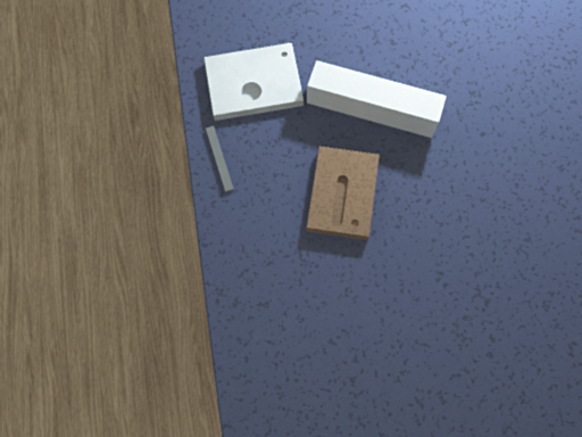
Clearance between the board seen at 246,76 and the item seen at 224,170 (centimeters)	1
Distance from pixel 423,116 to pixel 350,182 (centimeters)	10
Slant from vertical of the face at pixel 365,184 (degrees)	90
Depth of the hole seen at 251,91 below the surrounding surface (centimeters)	1
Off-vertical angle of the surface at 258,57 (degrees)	90
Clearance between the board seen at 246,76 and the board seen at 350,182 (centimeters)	6
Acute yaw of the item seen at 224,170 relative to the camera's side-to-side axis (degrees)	72
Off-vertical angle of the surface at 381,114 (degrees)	0
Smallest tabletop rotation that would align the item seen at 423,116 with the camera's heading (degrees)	70
